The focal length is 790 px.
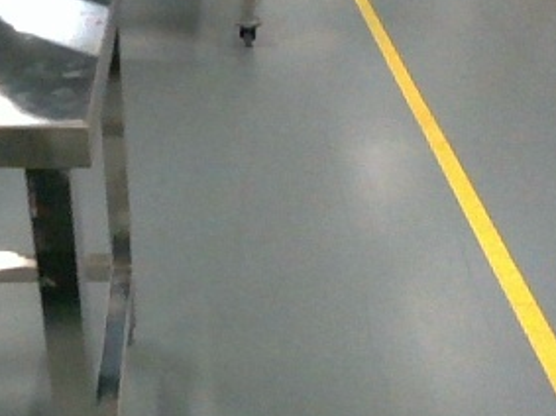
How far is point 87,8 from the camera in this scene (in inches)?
32.72

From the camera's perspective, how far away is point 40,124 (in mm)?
595

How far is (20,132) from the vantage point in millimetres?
591

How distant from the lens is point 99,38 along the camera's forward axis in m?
0.76

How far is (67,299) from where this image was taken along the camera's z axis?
68.8 centimetres
